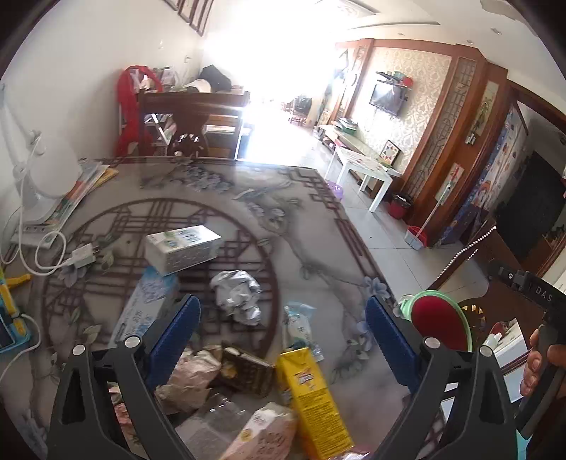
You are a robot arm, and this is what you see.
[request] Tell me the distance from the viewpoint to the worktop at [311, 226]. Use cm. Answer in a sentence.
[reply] The worktop at [311, 226] sits about 48.6 cm away.
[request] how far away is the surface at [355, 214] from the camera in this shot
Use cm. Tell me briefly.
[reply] Around 212.2 cm.
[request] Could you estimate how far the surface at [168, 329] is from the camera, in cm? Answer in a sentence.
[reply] The camera is 7.4 cm from the surface at [168, 329].
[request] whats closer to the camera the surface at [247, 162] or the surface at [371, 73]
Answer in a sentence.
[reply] That's the surface at [247, 162].
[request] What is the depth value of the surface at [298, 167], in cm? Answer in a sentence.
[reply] It's roughly 72.0 cm from the lens.
